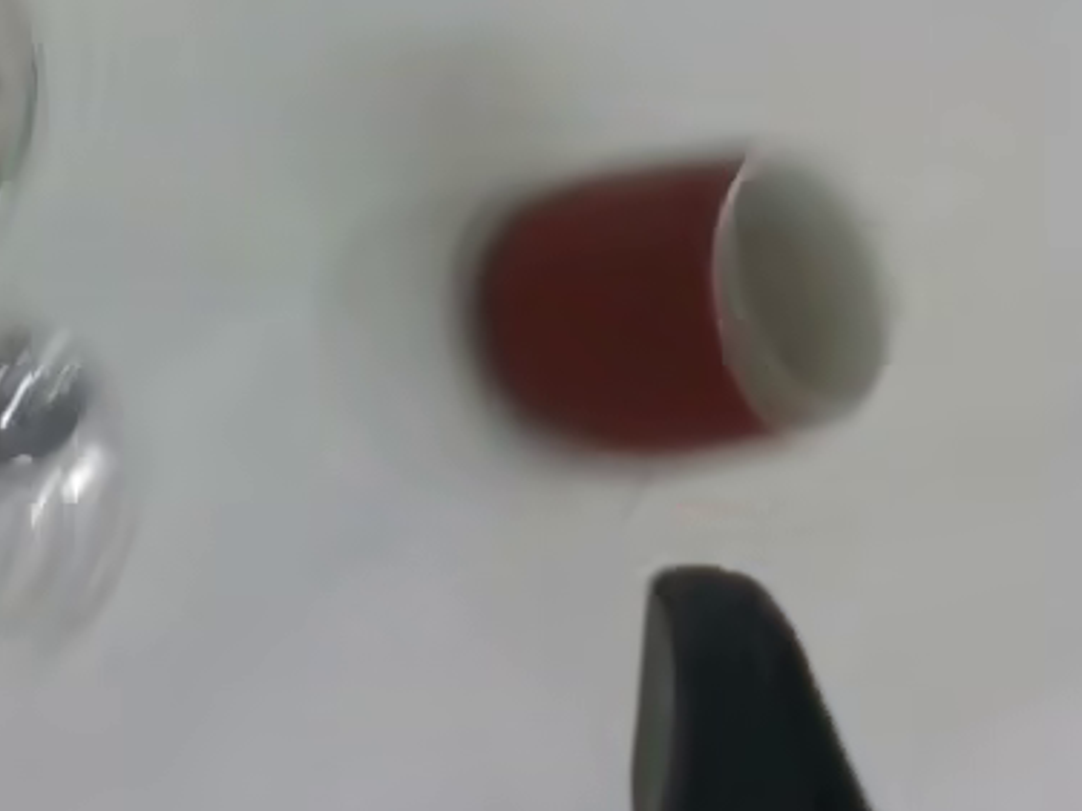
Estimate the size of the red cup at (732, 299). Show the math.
Real size ≈ 11.0 cm
Edge pixels: (480, 338), (878, 277)
Apparent size = sqrt((878 - 480)^2 + (338 - 277)^2) = 403 px
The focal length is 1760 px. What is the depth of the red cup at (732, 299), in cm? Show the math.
Distance = focal length * real size / apparent size = 1760 * 11.0 / 403 = 48.0 cm
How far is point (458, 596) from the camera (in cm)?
48.7
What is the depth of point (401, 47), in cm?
50.8
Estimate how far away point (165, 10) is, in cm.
45.2
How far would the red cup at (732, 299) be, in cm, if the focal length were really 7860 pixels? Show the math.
Distance = focal length * real size / apparent size = 7860 * 11.0 / 403 = 214.5 cm
